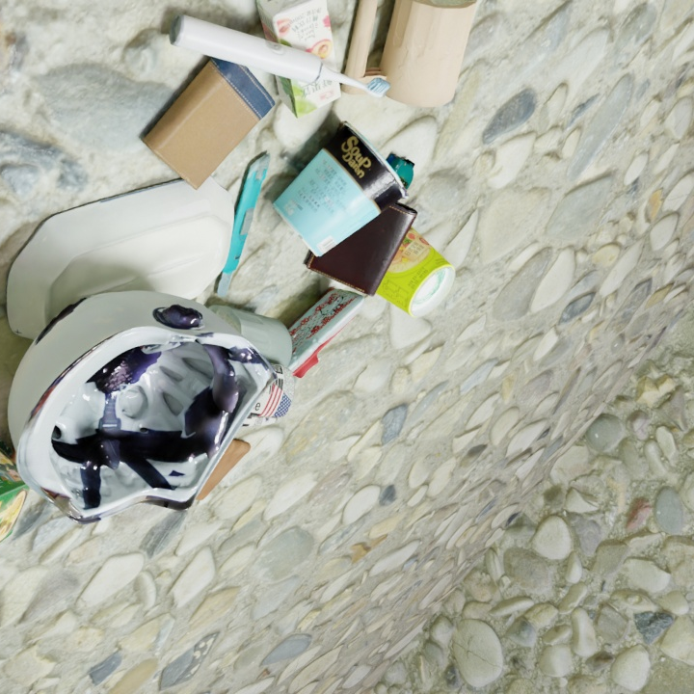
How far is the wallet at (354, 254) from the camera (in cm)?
107.0
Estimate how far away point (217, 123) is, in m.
0.803
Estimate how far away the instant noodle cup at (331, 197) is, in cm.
96.7
